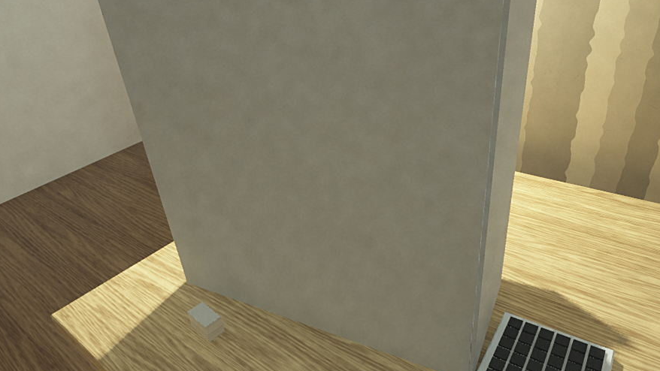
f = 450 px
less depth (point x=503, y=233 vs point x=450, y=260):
point x=450, y=260
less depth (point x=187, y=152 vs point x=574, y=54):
point x=187, y=152
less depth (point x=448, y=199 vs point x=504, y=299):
point x=448, y=199
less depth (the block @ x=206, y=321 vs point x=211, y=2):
point x=211, y=2
